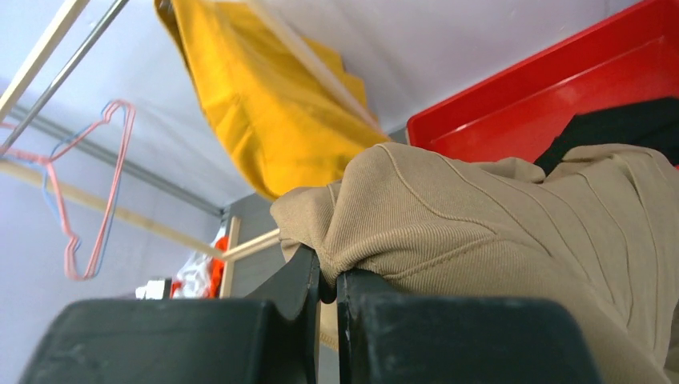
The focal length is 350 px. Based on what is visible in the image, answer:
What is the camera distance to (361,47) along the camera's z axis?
67.7 centimetres

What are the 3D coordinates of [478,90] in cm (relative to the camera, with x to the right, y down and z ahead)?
(27.3, -20.3, 65.8)

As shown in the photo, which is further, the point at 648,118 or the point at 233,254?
the point at 233,254

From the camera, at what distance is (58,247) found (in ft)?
2.641

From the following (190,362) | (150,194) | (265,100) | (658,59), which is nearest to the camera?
(190,362)

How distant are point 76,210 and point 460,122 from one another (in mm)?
937

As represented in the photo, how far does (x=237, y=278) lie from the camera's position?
3.117 feet

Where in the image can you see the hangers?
[114,186]

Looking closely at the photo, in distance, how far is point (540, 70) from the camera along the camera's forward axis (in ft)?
2.018

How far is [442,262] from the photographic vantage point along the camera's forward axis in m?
0.104

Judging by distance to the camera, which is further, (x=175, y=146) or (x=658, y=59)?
(x=175, y=146)

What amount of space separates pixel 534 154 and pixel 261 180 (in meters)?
0.467

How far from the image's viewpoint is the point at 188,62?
1.200ft

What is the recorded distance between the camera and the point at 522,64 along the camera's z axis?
0.615 metres

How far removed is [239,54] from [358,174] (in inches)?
12.47

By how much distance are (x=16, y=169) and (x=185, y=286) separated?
19.00 inches

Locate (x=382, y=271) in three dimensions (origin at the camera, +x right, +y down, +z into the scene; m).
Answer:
(0.014, 0.022, 0.102)

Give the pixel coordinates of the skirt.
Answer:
(497, 232)

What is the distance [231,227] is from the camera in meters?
1.038
